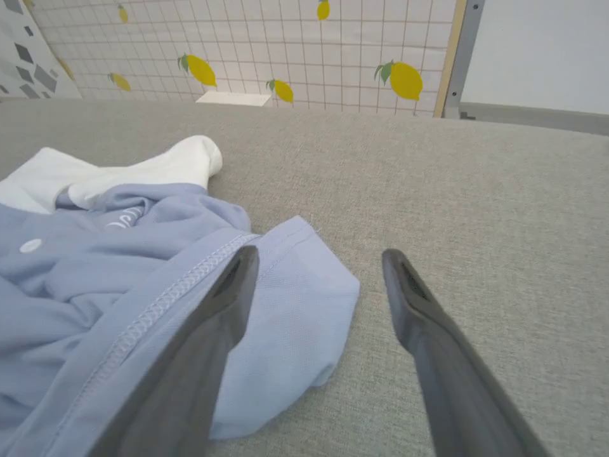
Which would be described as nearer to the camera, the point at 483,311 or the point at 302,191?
the point at 483,311

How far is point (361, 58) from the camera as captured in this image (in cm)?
69.7

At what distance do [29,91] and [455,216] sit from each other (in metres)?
1.540

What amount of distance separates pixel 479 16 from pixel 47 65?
4.248 ft

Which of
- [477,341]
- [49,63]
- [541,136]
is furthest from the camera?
[49,63]

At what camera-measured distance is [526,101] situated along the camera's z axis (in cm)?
79.7

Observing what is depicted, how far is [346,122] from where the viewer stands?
0.318 m

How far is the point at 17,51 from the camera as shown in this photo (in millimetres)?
1003

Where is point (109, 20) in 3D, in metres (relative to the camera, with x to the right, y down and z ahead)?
(-0.530, -0.564, 0.827)

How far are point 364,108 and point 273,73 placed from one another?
0.249 meters

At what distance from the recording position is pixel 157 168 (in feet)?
0.736

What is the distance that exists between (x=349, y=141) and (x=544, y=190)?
16.3cm

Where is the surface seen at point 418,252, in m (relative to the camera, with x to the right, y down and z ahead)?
(0.074, 0.016, 0.201)

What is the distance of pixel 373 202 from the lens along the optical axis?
23.3 cm

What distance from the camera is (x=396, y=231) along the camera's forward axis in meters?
0.213

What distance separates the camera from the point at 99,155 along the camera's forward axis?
308mm

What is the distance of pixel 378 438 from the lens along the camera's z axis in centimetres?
13.9

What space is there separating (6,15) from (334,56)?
103.9 centimetres

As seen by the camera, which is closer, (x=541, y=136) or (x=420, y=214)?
(x=420, y=214)

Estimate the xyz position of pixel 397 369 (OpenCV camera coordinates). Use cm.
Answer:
(4.7, 7.1, 15.7)

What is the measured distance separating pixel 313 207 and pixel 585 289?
178 mm

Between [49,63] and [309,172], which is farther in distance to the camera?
[49,63]

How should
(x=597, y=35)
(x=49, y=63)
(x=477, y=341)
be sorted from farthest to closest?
(x=49, y=63), (x=597, y=35), (x=477, y=341)
